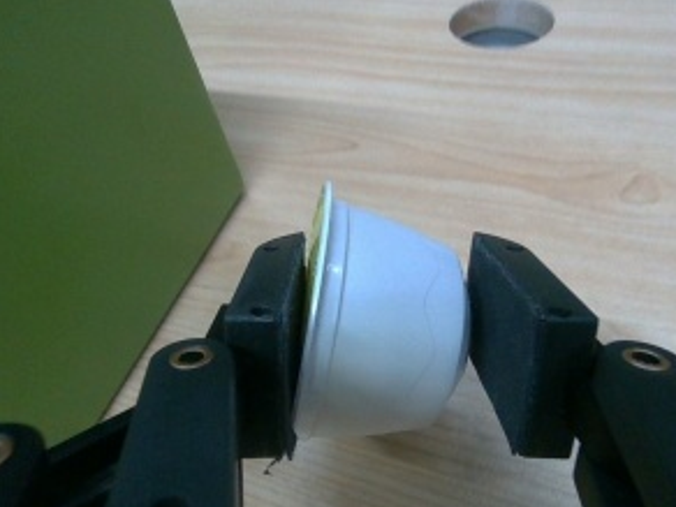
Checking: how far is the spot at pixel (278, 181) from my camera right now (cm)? Somewhere near 20.3 cm.
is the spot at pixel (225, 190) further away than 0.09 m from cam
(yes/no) yes
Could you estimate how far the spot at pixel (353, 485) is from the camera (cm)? Its depth is about 12.8 cm.
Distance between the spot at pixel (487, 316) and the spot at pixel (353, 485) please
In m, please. approx 0.065 m
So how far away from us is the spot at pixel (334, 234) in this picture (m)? It's about 0.088 m away.
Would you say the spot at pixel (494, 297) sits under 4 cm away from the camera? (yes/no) no
